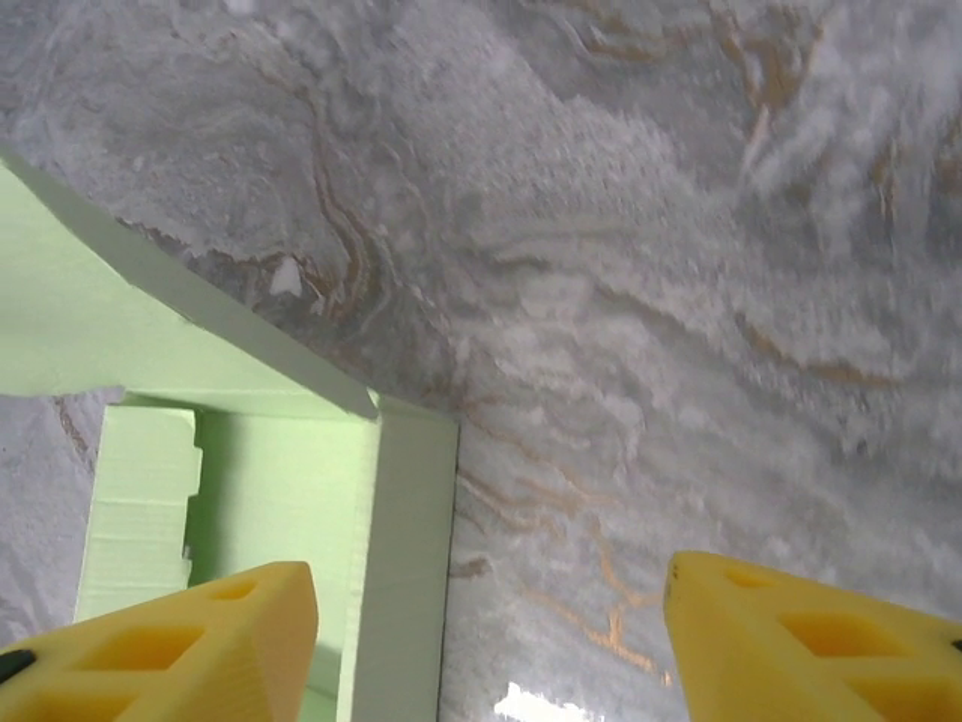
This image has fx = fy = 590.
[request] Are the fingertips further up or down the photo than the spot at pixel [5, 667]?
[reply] Up.
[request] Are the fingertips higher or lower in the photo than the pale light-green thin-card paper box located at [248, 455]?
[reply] Lower.
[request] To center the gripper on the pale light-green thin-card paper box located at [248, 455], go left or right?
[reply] left
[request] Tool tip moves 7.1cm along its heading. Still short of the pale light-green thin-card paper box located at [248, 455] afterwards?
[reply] Yes.
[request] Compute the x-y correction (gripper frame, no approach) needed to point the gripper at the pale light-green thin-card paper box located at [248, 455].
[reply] Left by 10.3cm, down by 7.4cm.
